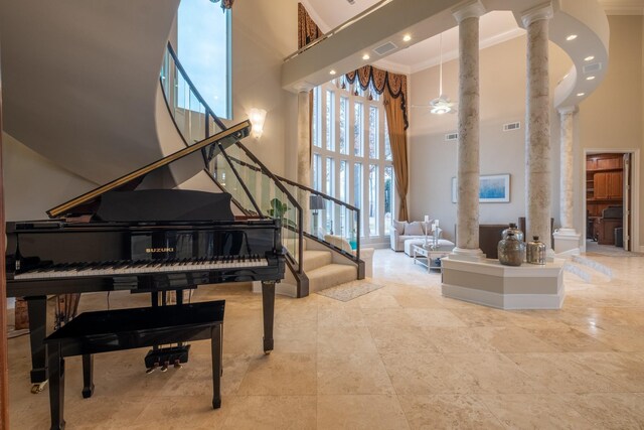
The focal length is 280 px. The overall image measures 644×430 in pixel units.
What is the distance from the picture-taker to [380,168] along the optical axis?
31.2 feet

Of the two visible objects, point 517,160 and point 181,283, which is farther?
point 517,160

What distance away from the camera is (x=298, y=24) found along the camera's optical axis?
664 centimetres

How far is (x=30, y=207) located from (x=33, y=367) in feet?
9.83

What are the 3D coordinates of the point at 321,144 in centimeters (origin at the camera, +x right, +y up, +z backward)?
(-1, 200, -784)

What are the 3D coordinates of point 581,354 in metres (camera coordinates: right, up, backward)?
(2.10, -1.14, -2.25)

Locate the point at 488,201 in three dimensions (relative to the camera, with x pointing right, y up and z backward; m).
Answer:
(4.91, 0.39, -8.16)

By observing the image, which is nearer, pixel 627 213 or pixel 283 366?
pixel 283 366

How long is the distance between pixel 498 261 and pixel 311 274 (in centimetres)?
247

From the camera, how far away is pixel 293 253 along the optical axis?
168 inches

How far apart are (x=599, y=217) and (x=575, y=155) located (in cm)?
377

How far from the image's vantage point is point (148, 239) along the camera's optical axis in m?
1.86

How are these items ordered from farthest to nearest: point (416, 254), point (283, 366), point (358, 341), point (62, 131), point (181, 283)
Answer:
point (416, 254) > point (62, 131) > point (358, 341) > point (283, 366) > point (181, 283)

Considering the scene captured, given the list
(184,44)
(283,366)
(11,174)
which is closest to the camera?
(283,366)

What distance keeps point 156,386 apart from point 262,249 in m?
1.15

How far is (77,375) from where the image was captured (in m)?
2.02

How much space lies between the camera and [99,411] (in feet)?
5.41

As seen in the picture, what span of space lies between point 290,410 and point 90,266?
1.52 meters

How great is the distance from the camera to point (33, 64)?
7.29ft

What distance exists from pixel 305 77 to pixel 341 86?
2.89 meters

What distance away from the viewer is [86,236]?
1781mm

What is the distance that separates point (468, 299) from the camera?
139 inches

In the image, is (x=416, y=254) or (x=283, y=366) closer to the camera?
(x=283, y=366)
